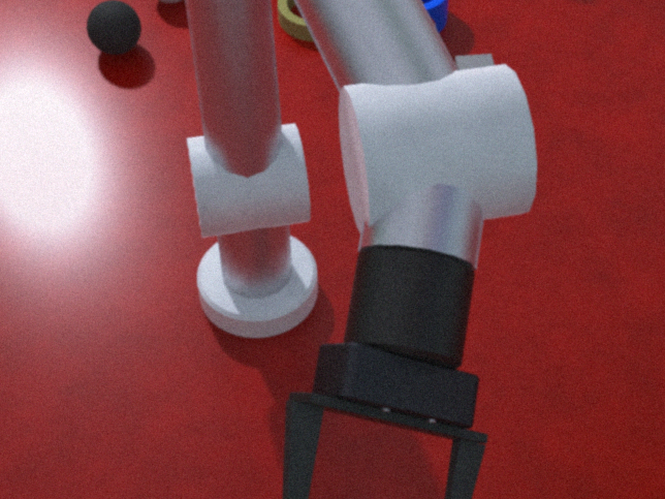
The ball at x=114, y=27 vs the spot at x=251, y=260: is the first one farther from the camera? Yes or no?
Yes.
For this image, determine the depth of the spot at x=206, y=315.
1233 mm.
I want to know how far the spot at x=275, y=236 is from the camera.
1143 mm.
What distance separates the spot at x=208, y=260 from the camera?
1236 mm.
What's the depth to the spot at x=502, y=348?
1201 mm.
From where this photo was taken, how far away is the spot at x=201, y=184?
1073 mm.
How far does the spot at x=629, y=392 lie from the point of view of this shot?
1165 mm.
